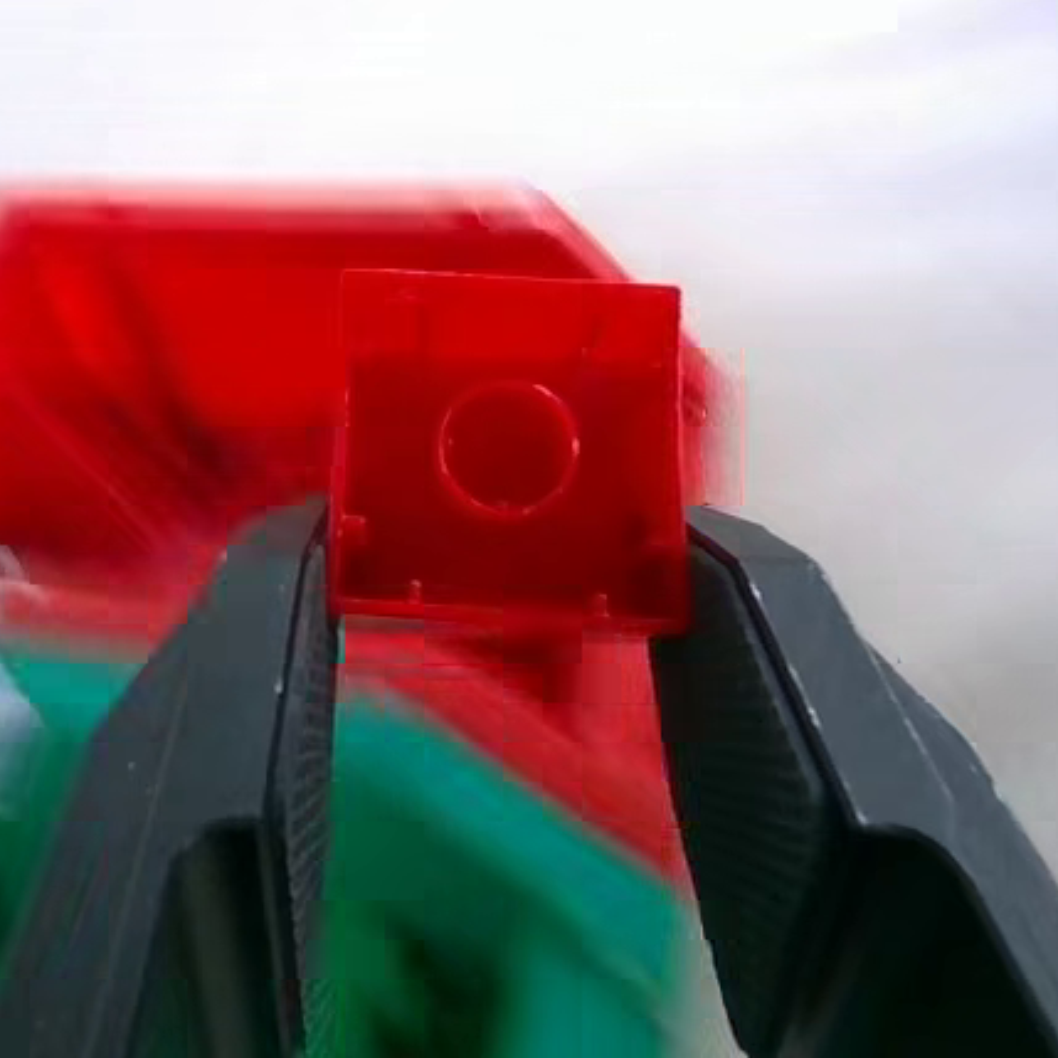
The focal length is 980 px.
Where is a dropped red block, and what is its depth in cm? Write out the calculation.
Location: (509, 440)
Edge pixels: (505, 624), (522, 279)
Size in the image = √((522 - 505)² + (624 - 279)²) = 345 px
Actual size ≈ 3.2 cm
Depth = focal length × actual size / size in the image = 980 × 3.2 / 345 = 9.1 cm
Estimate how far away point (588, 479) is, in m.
0.090
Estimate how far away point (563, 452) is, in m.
0.091
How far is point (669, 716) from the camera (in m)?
0.085
